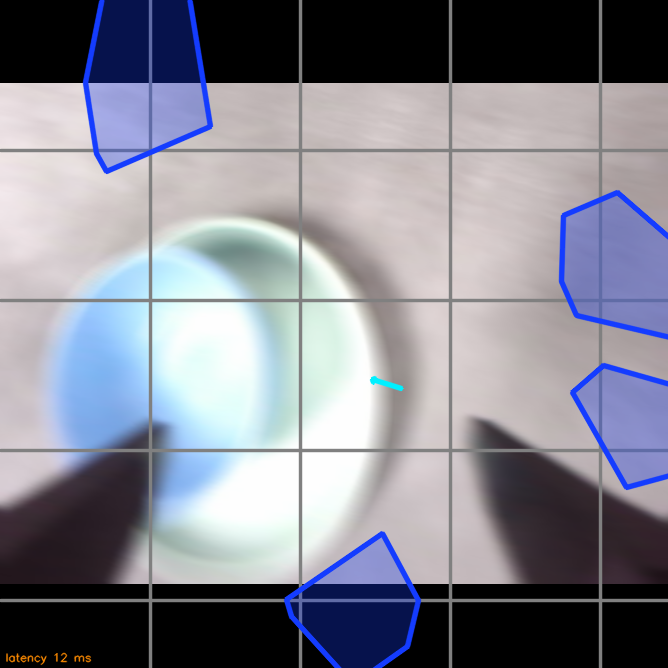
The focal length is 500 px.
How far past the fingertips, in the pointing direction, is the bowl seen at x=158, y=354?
about 6.6 inches
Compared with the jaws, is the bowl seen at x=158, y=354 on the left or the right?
left
